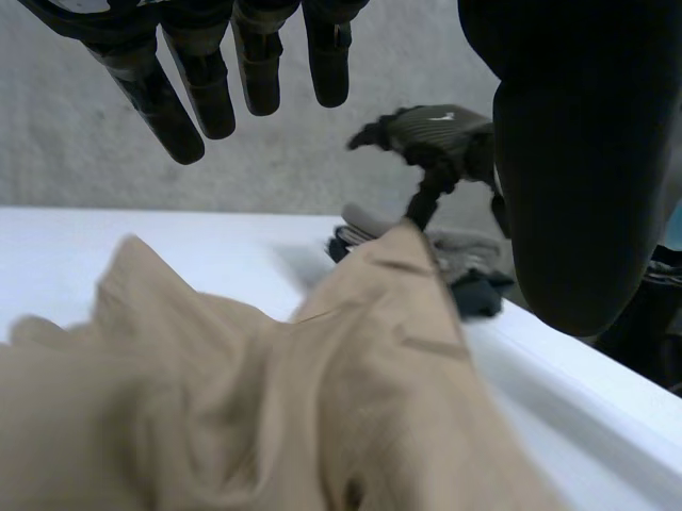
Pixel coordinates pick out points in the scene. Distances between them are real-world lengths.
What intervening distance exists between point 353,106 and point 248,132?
0.25 metres

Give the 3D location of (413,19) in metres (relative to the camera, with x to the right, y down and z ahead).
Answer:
(0.155, -0.515, 0.892)

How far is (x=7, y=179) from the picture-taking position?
609 millimetres

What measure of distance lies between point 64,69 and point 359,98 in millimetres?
539

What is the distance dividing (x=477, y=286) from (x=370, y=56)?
1.794ft

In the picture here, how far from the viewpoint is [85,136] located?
0.64 m

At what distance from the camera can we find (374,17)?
2.748 ft

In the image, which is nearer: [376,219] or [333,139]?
[376,219]

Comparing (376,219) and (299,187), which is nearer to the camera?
(376,219)

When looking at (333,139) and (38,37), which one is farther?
(333,139)

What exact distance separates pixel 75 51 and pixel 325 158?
1.572ft

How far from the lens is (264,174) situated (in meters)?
0.85

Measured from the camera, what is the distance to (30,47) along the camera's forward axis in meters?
0.56

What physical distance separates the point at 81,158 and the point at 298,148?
392mm

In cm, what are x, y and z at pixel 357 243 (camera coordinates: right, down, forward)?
(2.4, -2.4, 64.6)

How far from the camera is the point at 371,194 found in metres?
1.04

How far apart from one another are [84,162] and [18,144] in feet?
0.28

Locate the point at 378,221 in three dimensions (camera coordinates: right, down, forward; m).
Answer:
(0.055, -0.055, 0.626)

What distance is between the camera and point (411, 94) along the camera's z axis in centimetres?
98.0

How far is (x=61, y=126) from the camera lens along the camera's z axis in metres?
0.62

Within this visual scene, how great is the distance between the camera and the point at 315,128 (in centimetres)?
87.0
